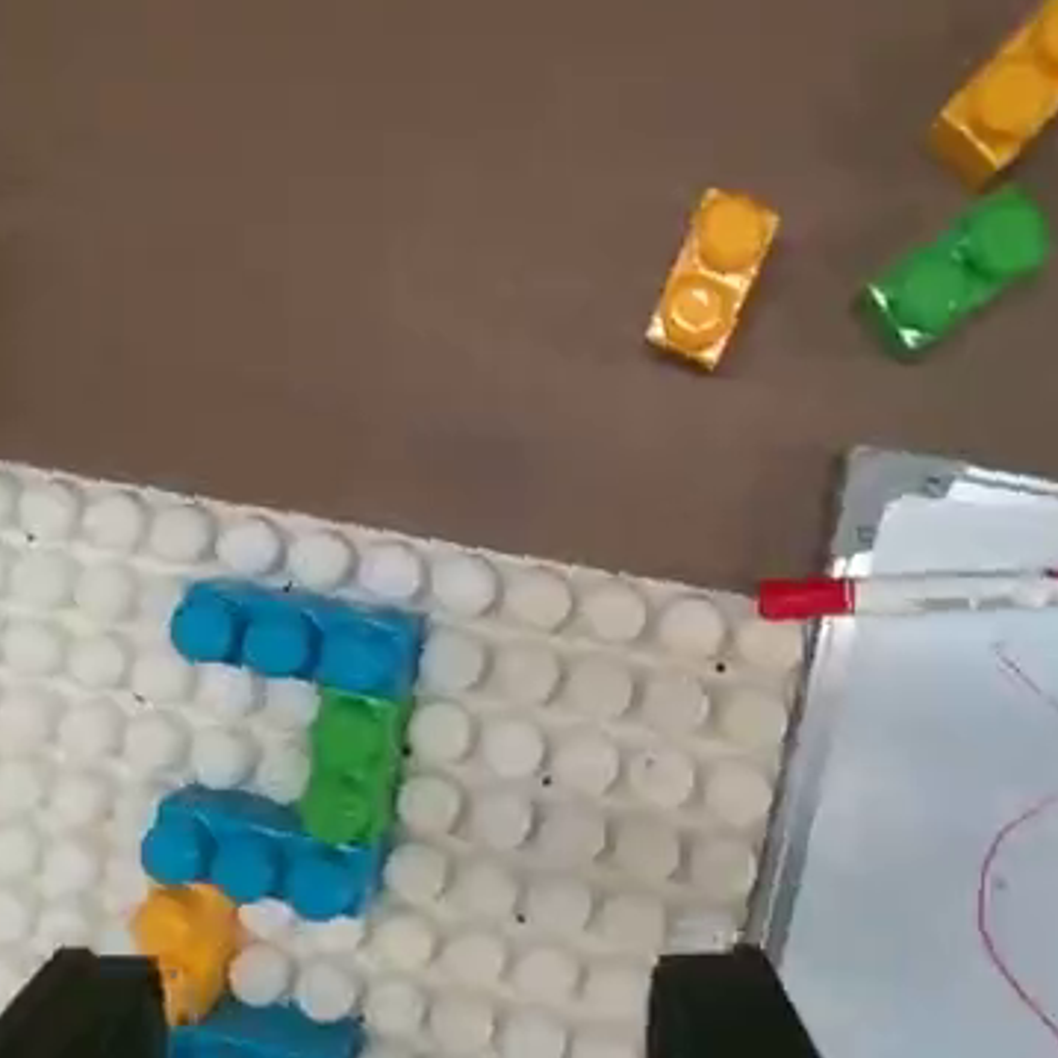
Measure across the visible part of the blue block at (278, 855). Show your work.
True size ≈ 9.7 cm
Edges: (150, 825), (379, 880)
Size in the image = √((379 - 150)² + (880 - 825)²) = 236 px
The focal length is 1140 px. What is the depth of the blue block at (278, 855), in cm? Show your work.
Depth = focal length × true size / size in the image = 1140 × 9.7 / 236 = 46.9 cm
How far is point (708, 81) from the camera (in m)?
0.471
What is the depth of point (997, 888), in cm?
46.1
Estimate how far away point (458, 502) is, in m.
0.507
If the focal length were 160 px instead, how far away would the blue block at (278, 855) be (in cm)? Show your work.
Depth = focal length × true size / size in the image = 160 × 9.7 / 236 = 6.6 cm
